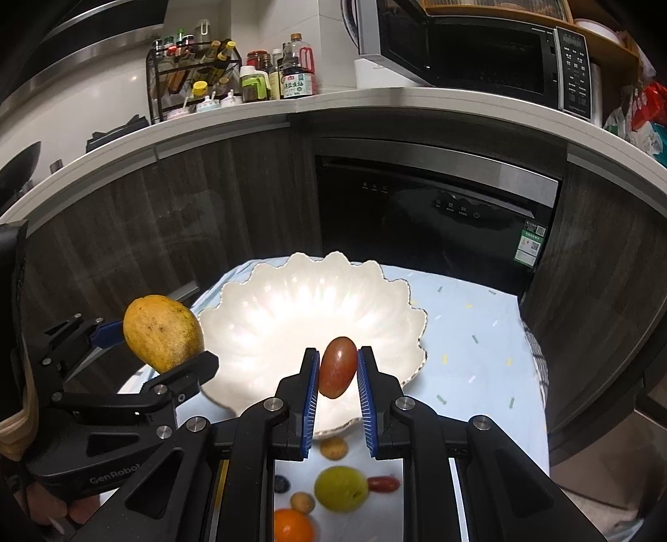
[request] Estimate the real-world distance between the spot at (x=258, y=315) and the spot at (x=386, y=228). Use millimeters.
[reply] 378 mm
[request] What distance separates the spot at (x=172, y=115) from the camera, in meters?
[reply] 0.54 m
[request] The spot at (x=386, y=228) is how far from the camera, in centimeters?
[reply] 60 cm
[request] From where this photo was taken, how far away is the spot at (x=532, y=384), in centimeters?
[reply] 24 cm
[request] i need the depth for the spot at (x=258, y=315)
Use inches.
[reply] 14 in
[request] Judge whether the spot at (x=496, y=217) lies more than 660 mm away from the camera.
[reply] no
